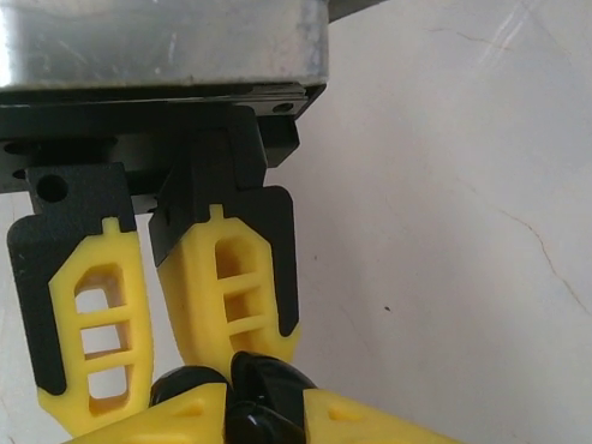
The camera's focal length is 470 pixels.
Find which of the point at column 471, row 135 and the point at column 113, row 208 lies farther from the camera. The point at column 471, row 135
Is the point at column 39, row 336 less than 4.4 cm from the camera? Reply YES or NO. NO
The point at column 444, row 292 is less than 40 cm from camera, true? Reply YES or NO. YES
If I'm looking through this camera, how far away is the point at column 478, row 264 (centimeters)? 33.0 cm
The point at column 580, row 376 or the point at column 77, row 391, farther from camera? The point at column 580, row 376
